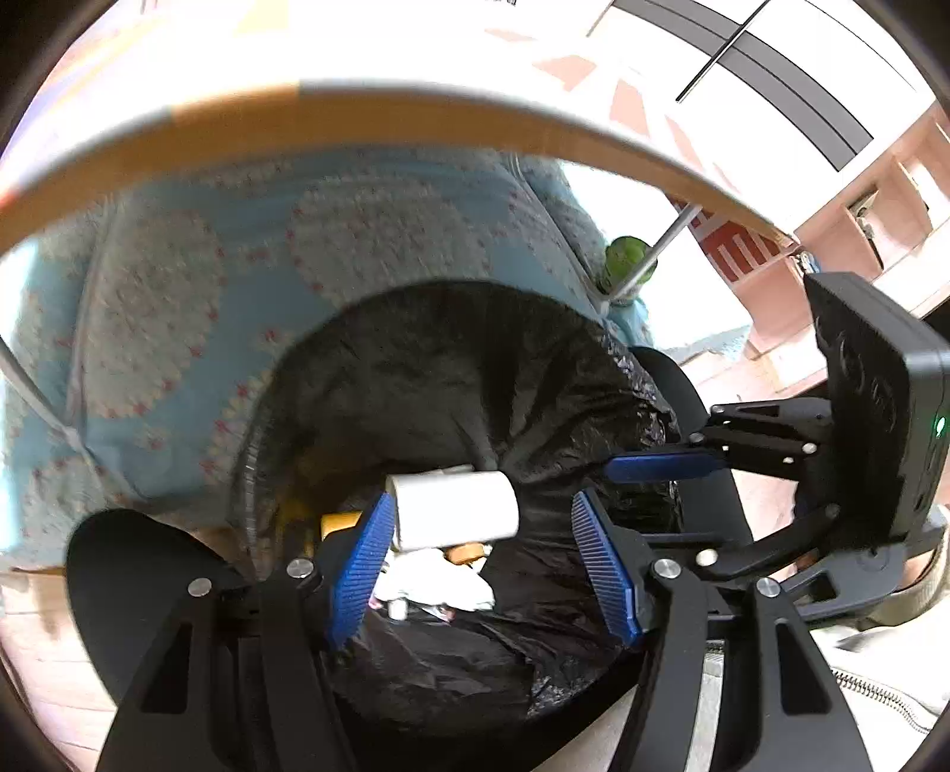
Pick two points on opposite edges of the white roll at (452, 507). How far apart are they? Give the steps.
True span ~ 5.4 cm
Edges: (449, 474), (457, 544)
Span in pixels = sqrt((457 - 449)**2 + (544 - 474)**2) = 70 px
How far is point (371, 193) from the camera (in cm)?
36.8
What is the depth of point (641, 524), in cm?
20.9
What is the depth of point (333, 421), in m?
0.181
